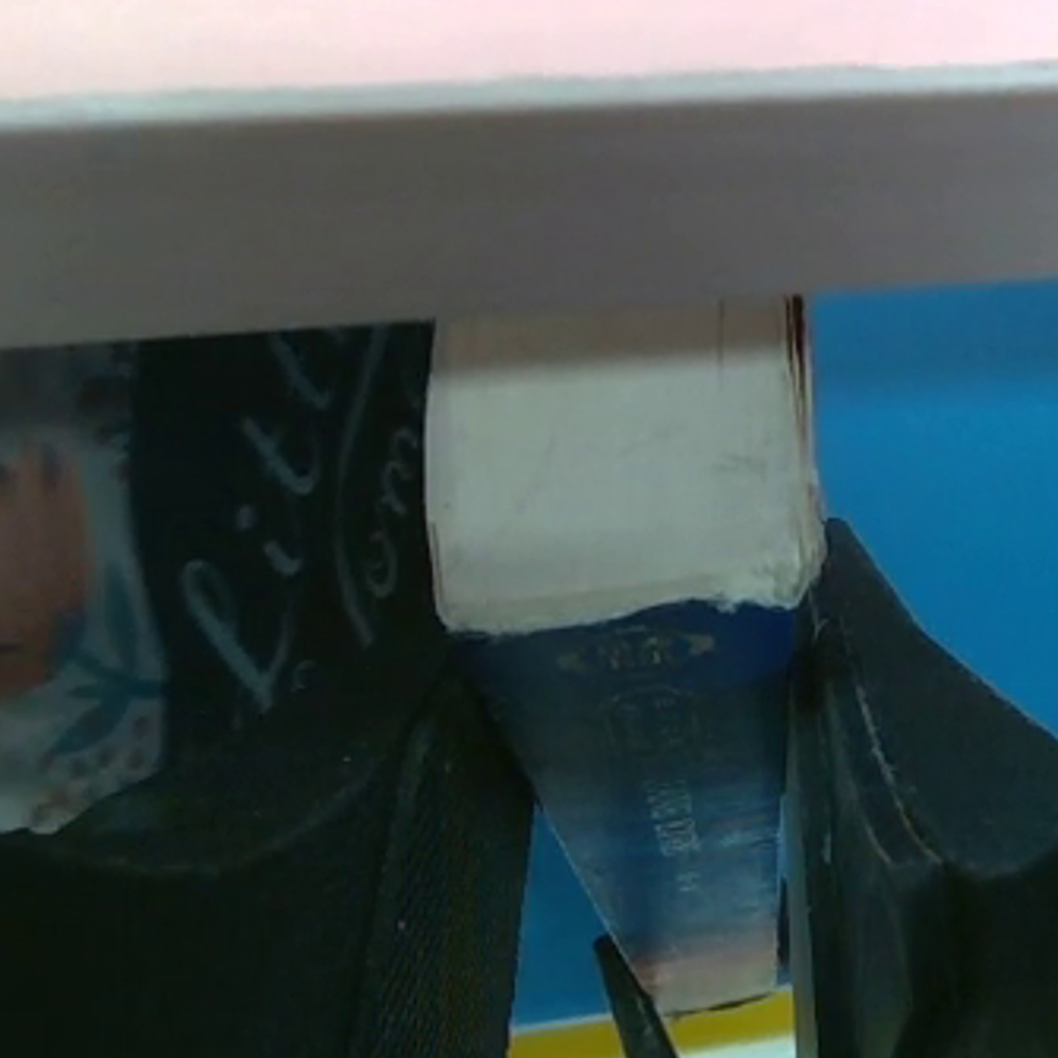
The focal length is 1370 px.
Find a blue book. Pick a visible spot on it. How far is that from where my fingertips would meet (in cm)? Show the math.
Where the fingertips would meet: at (665, 547), depth ≈ 14.9 cm
Blue book: at (623, 494), depth ≈ 9.4 cm
Forward = object depth - fingertip depth = 9.4 - 14.9 = -5.5 cm
Right of the fingertips ≈ 0.0 cm
Down from the fingertips ≈ -1.0 cm
Total distance = √(forward² + right² + down²) = √((-5.5)² + 0.0² + (-1.0)²) = 5.6 cm
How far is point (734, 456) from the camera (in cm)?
9.5
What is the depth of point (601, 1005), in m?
0.27
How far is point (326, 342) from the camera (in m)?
0.20
